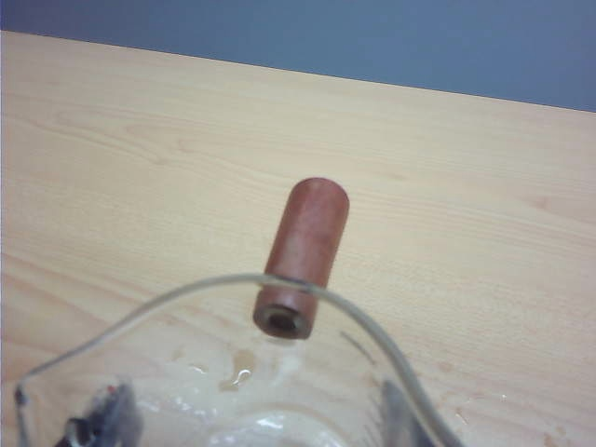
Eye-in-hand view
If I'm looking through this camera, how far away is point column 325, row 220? From where the picture was taken, point column 325, row 220 is about 107 millimeters away.
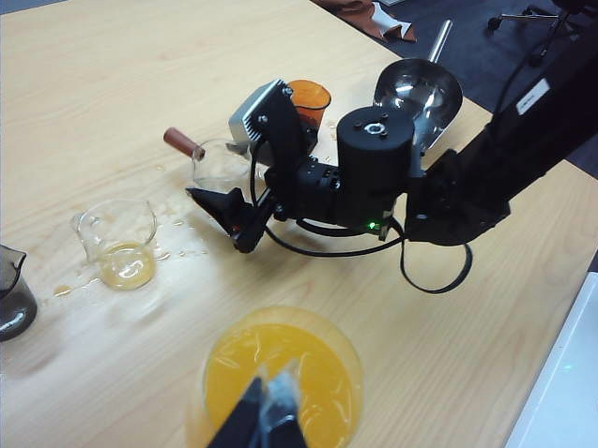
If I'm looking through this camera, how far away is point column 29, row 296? From where the picture was taken, point column 29, row 296 is about 348 millimeters away.
